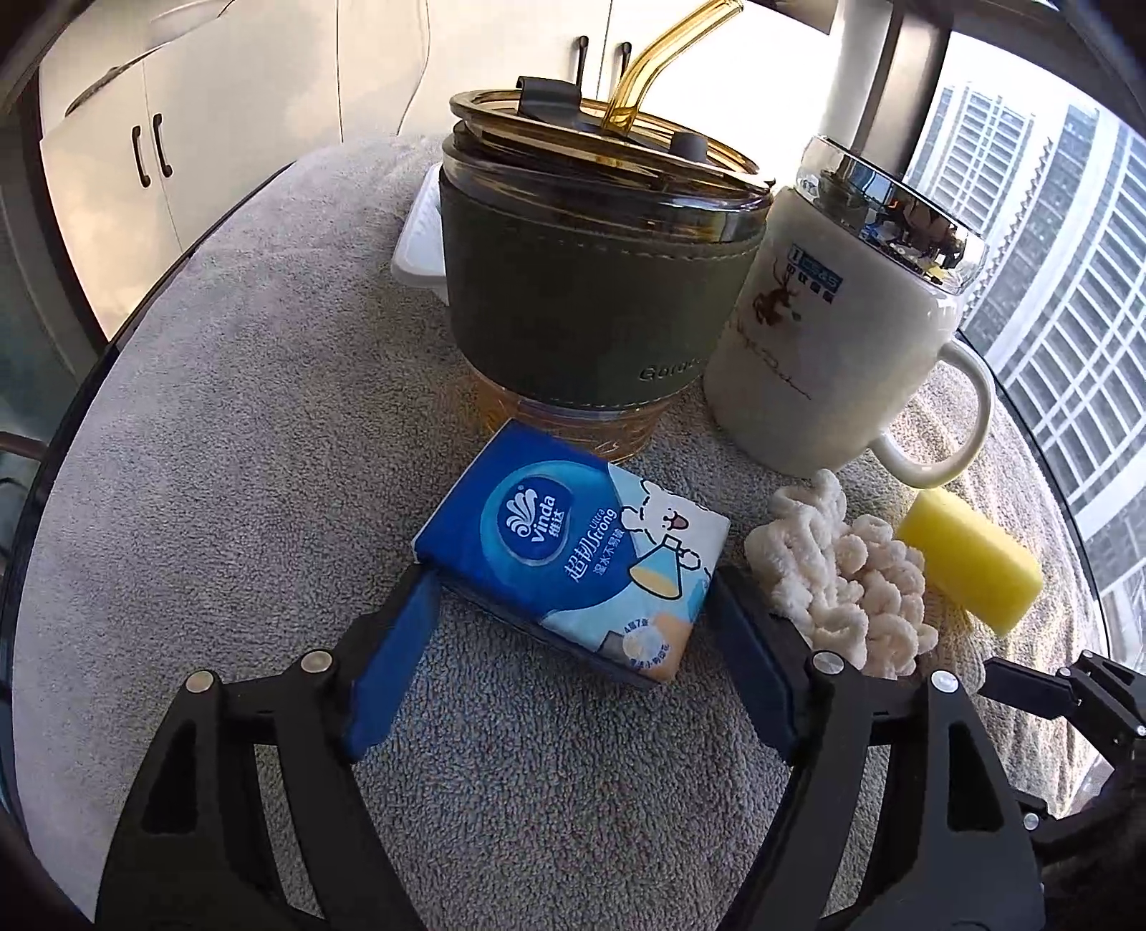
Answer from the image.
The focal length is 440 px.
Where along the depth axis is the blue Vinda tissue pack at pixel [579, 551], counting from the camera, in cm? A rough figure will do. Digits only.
11

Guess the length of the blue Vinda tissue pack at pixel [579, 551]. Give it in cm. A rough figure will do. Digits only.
7

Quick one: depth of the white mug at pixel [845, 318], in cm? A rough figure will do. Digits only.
11

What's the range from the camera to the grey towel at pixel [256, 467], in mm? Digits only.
139

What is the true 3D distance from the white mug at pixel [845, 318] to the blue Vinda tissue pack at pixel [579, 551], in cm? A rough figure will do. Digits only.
10

